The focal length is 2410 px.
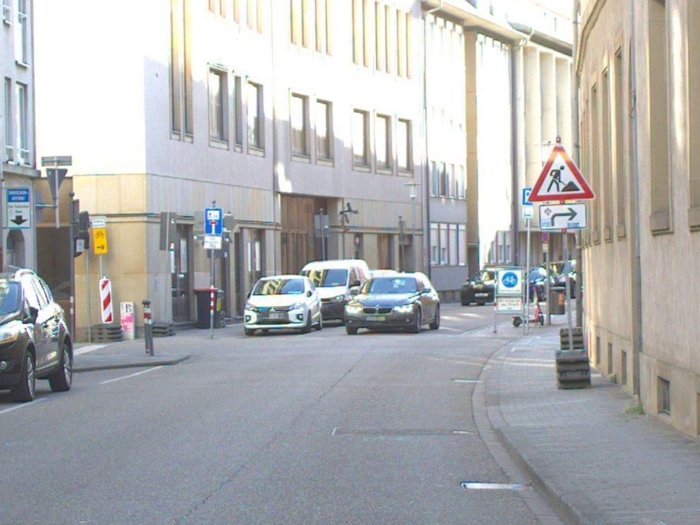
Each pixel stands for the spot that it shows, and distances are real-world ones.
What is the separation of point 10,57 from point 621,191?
47.3 feet

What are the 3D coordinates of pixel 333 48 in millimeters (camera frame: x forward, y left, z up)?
(78402, 538, 6905)

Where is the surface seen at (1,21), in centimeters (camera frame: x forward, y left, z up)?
(4293, 622, 427)

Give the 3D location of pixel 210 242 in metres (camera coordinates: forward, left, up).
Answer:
(63.76, 3.70, 0.53)

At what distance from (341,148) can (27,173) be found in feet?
118

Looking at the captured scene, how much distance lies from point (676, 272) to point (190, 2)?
39869 millimetres

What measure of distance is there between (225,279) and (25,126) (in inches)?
833

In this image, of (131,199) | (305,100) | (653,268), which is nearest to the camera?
(653,268)

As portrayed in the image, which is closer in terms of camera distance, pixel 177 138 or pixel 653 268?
pixel 653 268

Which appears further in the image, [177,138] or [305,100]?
[305,100]

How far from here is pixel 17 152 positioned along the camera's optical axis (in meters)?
43.9

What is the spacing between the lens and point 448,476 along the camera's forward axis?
18879mm

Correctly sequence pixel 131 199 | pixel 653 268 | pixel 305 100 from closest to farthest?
pixel 653 268, pixel 131 199, pixel 305 100

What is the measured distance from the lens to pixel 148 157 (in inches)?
2326

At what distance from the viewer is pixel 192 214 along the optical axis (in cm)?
5950

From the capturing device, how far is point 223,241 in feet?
189

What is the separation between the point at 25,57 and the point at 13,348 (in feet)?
49.7

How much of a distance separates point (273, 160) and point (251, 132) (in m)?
2.99

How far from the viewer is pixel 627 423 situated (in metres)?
23.6

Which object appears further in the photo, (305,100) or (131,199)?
(305,100)

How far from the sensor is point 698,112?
21.0m

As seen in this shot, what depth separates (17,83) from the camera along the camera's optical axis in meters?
43.9

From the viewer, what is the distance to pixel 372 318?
5781 cm
